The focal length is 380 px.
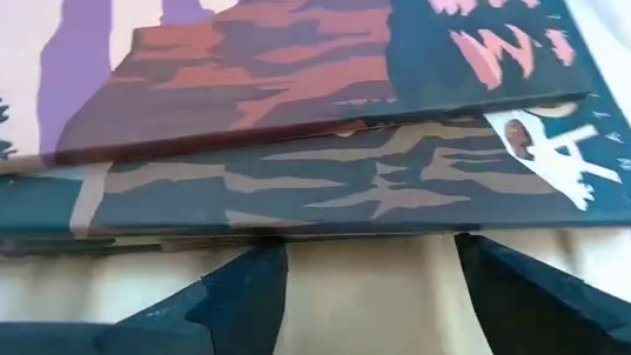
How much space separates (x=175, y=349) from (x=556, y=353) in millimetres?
57

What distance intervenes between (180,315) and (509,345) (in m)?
0.061

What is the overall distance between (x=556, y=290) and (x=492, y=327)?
15mm

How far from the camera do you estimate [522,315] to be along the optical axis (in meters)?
0.066

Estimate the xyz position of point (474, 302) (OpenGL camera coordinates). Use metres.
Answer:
(0.036, -0.028, -0.084)

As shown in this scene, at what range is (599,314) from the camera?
59mm

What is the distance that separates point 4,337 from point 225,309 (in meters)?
0.031

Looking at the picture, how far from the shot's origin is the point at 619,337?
52 mm

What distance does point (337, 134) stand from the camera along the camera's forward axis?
0.105 meters

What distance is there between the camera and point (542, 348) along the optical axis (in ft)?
0.199

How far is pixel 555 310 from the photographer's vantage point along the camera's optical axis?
6.1 cm

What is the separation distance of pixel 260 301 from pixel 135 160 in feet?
0.163

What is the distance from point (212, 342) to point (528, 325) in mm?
54

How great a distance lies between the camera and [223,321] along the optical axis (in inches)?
2.41

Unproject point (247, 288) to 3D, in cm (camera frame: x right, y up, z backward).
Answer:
(-1.3, -2.1, -7.2)

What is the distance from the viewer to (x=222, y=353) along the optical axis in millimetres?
61

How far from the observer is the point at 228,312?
0.208ft

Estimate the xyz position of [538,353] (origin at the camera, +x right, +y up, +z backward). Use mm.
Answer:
(38, -30, -62)
